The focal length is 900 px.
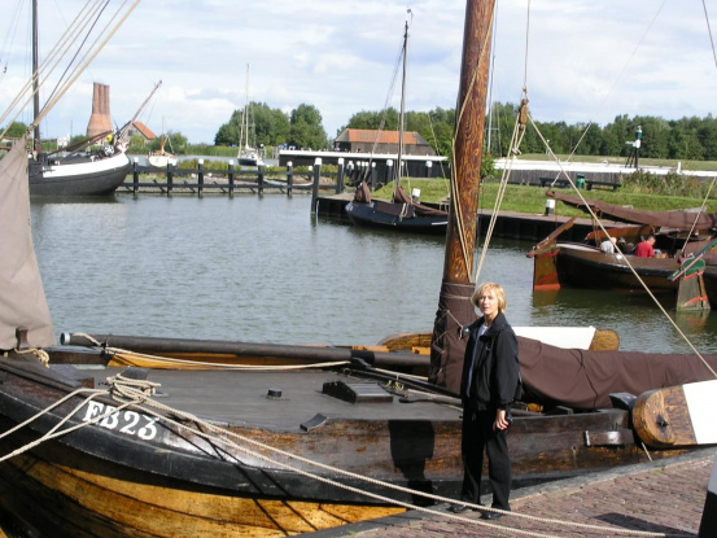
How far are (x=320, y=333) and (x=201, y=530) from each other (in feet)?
37.7

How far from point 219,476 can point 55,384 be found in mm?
1310

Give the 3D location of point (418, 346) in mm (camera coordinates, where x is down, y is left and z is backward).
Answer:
(880, -674, -10219)

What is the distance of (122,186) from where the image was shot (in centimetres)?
6186

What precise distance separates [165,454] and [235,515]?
2.31 ft

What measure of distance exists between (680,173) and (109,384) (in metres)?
48.4

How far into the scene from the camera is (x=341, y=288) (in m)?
24.4

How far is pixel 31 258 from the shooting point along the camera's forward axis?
7.03 m

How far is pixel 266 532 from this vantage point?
6.35 m

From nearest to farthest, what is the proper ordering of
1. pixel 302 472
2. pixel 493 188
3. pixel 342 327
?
pixel 302 472 → pixel 342 327 → pixel 493 188

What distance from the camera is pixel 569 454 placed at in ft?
24.2

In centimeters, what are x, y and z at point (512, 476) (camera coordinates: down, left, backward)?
(164, -122, -716)

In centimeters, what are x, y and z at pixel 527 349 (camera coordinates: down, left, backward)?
(68, -143, -764)

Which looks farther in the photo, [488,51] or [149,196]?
[149,196]

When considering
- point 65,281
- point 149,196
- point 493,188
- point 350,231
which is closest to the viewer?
point 65,281

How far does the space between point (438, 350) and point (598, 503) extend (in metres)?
2.02

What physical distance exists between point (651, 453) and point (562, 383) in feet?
3.29

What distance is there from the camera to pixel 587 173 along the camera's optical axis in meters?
61.7

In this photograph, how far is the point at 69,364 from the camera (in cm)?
796

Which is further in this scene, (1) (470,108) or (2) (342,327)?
(2) (342,327)

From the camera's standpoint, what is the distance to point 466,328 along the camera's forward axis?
21.5ft

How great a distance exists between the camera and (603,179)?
2402 inches

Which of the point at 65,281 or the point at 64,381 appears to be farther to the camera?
the point at 65,281
